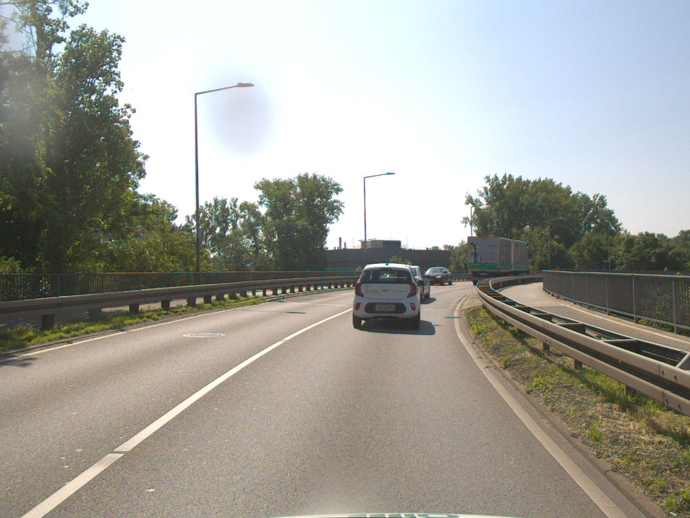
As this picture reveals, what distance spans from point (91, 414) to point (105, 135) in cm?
1569

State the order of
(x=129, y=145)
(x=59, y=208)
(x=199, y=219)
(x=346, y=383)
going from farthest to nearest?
(x=199, y=219), (x=129, y=145), (x=59, y=208), (x=346, y=383)

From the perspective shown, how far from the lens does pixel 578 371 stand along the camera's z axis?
8.12 m

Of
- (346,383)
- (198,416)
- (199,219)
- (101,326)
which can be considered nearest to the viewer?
(198,416)

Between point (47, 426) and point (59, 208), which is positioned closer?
point (47, 426)

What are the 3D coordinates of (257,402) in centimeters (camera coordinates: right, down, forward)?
(-93, 145, 746)

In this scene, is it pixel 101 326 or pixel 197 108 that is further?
pixel 197 108

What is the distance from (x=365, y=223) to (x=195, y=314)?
128 ft

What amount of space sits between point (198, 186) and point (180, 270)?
382cm

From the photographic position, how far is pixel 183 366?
32.9 feet

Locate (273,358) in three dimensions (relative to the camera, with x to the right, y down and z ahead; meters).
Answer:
(-1.10, 1.46, 10.84)

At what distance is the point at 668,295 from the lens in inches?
511

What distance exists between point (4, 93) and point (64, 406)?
33.2ft

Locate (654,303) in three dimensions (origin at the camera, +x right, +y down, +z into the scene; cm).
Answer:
(619, 85, 1376)

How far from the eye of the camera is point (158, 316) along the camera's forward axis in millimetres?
17367

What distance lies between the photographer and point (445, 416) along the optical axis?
6.74 meters

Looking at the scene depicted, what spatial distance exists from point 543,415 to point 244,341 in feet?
24.0

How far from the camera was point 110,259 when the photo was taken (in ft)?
98.2

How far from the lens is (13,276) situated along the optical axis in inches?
743

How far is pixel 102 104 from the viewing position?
21557mm

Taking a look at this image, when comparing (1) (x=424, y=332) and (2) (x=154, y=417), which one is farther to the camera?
(1) (x=424, y=332)

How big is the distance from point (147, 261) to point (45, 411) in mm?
20850

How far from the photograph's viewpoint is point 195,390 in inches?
318
